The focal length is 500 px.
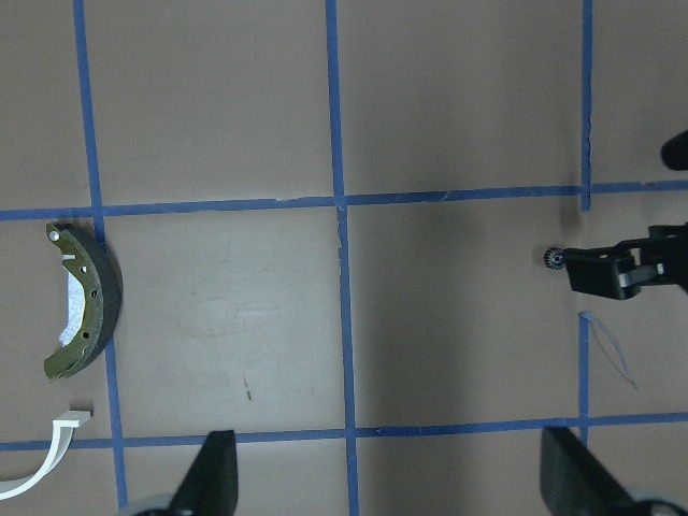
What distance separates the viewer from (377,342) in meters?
0.509

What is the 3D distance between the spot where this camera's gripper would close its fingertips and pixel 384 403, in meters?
0.368

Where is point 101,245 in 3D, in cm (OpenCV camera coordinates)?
(-24.4, -1.4, 49.6)

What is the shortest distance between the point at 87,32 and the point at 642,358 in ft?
2.092

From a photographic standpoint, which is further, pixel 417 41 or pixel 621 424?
pixel 621 424

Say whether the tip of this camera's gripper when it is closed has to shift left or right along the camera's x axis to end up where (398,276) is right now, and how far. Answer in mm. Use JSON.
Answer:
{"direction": "right", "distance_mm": 39}

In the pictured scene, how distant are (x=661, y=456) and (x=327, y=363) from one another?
14.45 inches

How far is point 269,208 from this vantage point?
0.493 meters

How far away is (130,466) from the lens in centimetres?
52.3

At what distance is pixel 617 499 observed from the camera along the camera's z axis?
0.110 metres

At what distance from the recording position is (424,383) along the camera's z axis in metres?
0.514

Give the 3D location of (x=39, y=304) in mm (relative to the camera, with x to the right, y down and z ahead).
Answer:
(-311, 45, 503)

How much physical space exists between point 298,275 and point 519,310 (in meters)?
0.227

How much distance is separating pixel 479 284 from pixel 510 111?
0.563 ft

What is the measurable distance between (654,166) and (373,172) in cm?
27.7

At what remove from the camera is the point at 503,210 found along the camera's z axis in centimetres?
49.4

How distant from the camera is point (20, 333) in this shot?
0.507 metres

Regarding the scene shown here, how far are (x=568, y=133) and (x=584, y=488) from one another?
17.25 inches

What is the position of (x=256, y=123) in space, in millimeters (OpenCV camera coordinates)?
(-88, -133, 484)

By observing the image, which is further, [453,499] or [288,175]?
[453,499]

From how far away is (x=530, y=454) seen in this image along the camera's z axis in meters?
0.523

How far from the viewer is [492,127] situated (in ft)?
1.591

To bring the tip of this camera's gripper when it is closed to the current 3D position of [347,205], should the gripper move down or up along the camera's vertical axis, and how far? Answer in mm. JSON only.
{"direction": "up", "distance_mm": 111}

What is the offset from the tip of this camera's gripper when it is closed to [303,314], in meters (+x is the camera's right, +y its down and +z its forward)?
(-0.056, -0.002, 0.345)

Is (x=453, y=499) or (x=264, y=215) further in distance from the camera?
(x=453, y=499)
